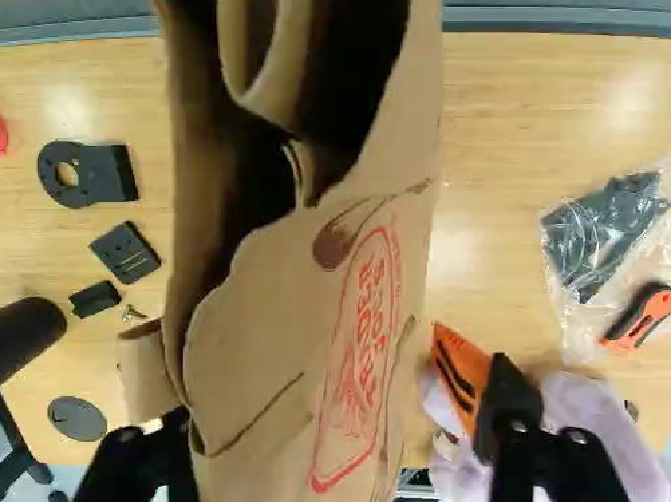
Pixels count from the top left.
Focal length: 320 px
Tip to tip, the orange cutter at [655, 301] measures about 10.5 cm.
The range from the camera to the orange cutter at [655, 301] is 39.3 cm.
